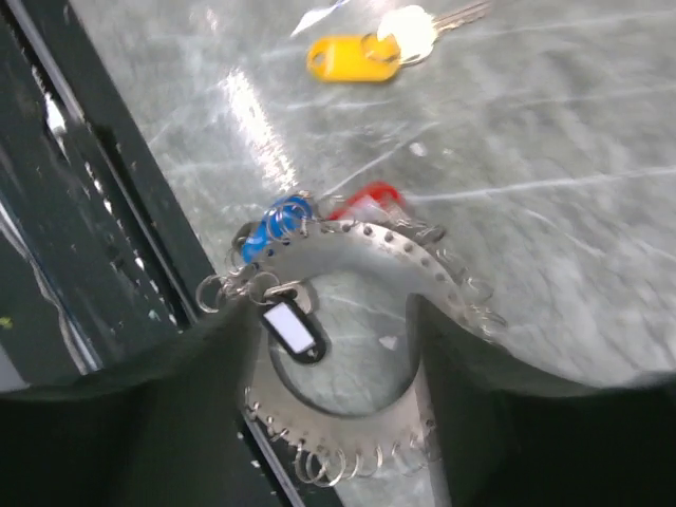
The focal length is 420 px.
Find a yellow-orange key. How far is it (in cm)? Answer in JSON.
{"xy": [357, 58], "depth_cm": 20.8}
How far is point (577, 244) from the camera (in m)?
0.213
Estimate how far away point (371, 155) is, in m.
0.221
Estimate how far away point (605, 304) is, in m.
0.216
